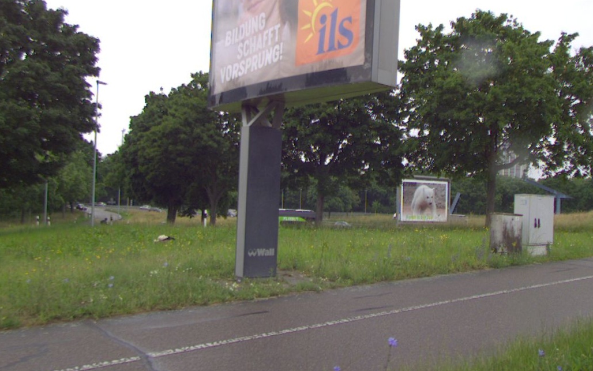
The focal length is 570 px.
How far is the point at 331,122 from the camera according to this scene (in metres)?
36.4

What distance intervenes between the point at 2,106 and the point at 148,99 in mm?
27609

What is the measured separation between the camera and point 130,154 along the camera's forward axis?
51691 millimetres

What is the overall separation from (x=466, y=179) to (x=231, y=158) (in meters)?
17.3

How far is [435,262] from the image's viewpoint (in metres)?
10.2

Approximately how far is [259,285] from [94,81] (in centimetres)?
3042

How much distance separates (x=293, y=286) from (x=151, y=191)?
47.7m

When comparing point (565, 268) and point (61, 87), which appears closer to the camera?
point (565, 268)

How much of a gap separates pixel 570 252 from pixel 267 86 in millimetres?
9184

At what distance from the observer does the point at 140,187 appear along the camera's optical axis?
56.2 m

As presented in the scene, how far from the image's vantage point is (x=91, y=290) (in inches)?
268

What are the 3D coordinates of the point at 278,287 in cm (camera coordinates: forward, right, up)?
(777, -24, -134)

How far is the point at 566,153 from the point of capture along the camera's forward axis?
3562 centimetres

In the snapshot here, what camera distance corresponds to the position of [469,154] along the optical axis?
33318mm

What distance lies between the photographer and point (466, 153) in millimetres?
33479

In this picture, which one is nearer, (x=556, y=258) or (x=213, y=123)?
(x=556, y=258)

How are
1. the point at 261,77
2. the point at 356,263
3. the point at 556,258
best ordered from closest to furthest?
1. the point at 261,77
2. the point at 356,263
3. the point at 556,258

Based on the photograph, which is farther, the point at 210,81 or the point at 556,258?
the point at 556,258

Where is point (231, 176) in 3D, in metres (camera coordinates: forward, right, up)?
(43.55, -4.96, 0.61)

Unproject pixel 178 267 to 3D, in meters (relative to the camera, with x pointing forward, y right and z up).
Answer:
(8.65, -1.78, -1.19)

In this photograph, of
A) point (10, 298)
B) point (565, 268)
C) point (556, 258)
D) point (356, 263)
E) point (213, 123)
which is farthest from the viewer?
point (213, 123)

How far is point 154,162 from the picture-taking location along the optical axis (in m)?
44.1

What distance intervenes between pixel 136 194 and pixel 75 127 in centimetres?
2408
